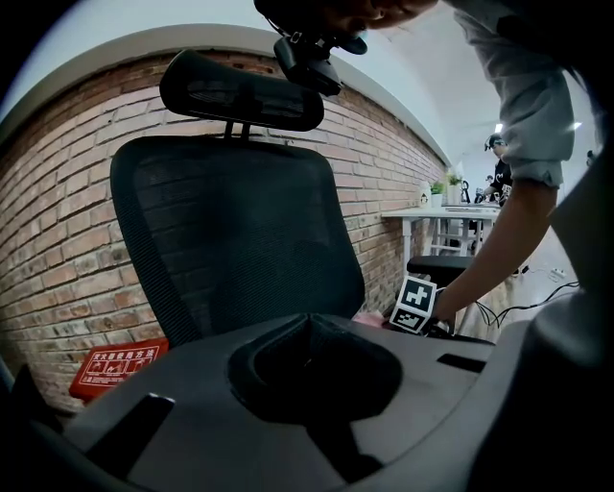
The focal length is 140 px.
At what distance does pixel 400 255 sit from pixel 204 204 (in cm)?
121.3

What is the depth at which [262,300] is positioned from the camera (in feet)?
0.837

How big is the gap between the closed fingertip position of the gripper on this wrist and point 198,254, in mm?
214

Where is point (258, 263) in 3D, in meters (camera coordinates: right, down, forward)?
(-0.092, 0.040, 0.263)

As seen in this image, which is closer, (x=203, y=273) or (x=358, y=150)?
(x=203, y=273)

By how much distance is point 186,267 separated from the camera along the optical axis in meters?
0.191

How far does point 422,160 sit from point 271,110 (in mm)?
1846

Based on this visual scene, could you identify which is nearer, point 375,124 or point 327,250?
point 327,250

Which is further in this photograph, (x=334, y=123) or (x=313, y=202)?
(x=334, y=123)

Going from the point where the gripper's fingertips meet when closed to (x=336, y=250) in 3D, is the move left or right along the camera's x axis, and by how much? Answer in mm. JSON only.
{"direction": "right", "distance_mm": 72}

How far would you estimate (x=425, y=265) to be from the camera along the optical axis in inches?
12.88

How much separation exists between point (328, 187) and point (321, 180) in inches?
1.27

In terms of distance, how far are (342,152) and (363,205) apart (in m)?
0.272

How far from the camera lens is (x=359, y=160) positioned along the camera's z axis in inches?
25.43

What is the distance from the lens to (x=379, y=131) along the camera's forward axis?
74.3 cm

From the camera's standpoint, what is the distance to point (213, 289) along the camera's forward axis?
0.211 metres

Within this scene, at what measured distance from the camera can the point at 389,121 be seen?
0.830 m

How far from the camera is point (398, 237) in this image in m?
0.962

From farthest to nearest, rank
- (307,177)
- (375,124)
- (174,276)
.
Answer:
1. (375,124)
2. (307,177)
3. (174,276)

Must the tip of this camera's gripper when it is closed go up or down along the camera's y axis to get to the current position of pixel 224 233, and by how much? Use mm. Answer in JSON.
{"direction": "up", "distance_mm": 68}

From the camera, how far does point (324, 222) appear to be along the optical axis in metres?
0.386

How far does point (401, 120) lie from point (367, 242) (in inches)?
47.92

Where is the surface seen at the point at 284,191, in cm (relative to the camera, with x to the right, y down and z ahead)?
(-5.3, -11.8, 32.3)

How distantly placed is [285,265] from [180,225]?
0.207 metres

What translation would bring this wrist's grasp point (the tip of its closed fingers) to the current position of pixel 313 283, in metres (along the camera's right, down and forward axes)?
(0.006, 0.044, 0.219)

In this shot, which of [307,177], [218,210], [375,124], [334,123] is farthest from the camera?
[375,124]

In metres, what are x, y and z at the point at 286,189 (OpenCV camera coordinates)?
(-0.049, -0.124, 0.326)
